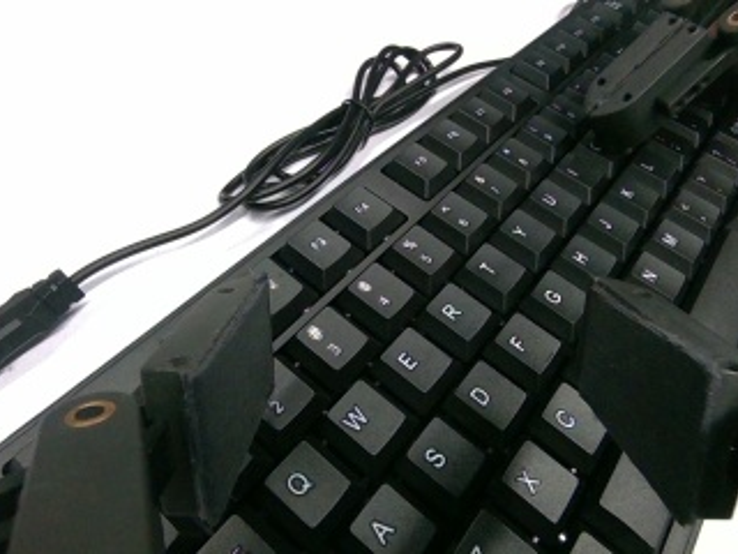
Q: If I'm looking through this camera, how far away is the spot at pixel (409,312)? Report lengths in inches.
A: 5.3 inches
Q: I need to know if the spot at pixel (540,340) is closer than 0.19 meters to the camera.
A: yes
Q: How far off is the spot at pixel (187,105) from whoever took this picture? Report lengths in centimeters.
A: 20.6 centimeters
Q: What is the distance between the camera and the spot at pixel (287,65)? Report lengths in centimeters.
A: 22.9 centimeters
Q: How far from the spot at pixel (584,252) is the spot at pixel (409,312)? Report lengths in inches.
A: 2.3 inches
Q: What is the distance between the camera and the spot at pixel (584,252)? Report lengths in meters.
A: 0.149 meters
